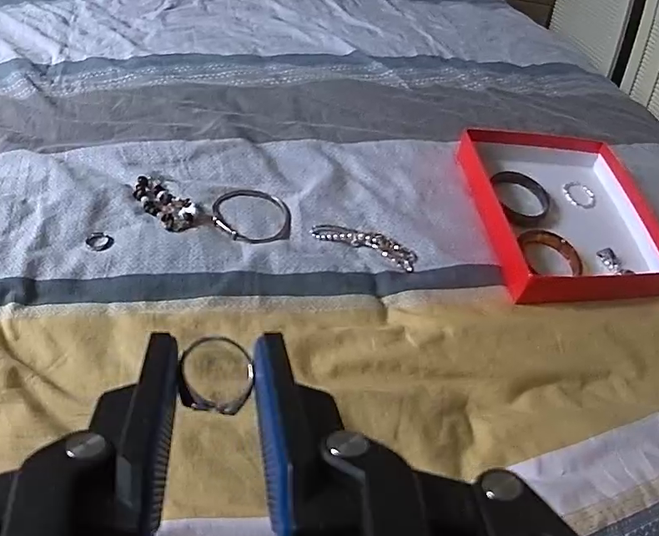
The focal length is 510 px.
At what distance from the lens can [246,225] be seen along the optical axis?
0.443 m

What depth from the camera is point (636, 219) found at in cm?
50.8

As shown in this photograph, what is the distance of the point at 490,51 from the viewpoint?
853mm

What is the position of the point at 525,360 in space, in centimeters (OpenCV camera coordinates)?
(15.6, 7.3, 37.8)

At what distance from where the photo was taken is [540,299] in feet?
1.390

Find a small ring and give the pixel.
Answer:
[217, 374]

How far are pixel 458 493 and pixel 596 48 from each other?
196.0cm

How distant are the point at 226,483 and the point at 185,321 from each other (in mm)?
128

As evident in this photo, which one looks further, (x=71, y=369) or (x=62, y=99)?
(x=62, y=99)

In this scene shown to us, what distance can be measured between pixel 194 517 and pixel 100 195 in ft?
0.994

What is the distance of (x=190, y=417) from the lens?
0.307m

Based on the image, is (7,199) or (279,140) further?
(279,140)

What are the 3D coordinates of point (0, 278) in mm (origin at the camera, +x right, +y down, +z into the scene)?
(-261, 14, 351)

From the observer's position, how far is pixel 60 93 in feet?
1.838

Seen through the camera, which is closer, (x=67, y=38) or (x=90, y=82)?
(x=90, y=82)

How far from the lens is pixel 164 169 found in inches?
18.72

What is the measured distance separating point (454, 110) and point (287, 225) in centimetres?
32.1

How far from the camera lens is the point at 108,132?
0.506 metres
